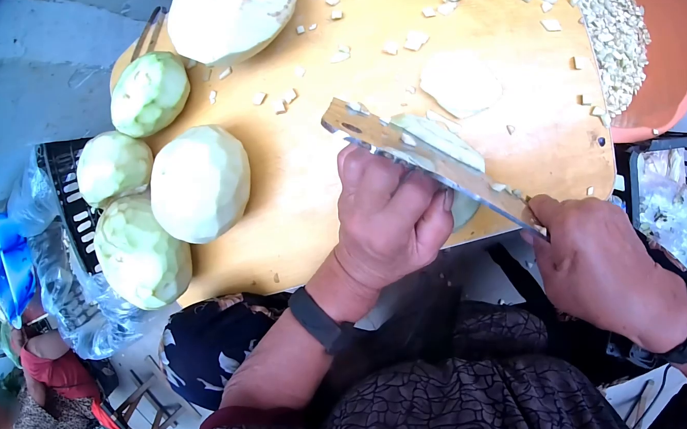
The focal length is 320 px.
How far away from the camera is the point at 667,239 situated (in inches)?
15.91

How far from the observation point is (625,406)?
610 mm

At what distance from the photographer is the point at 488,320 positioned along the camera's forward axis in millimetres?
307

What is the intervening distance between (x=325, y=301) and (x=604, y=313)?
0.211 meters

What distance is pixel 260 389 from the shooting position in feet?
0.788

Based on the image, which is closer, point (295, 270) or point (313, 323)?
point (313, 323)

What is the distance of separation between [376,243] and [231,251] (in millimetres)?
224

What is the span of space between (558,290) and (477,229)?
0.160 m

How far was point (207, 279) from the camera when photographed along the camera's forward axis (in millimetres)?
388

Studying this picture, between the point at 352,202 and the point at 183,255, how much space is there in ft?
0.731

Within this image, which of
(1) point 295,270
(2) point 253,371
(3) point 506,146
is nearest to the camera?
(2) point 253,371

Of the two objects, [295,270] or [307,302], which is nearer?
[307,302]

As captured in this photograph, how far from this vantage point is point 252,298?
1.156 ft

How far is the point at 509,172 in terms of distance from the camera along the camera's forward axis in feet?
0.945

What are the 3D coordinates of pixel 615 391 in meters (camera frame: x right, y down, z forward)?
(0.862, 0.573, 0.617)

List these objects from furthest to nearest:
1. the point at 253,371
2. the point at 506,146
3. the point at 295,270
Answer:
the point at 295,270, the point at 506,146, the point at 253,371

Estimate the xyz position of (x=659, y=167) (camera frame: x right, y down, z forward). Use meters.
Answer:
(0.637, -0.130, 0.404)

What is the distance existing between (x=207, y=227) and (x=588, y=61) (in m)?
0.419

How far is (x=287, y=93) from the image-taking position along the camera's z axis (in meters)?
0.308

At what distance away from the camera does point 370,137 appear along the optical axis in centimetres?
16.0

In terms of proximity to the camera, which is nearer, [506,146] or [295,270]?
[506,146]

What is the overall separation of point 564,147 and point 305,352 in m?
0.327

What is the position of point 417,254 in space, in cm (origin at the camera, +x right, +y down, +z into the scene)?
(5.6, 3.0, 23.4)
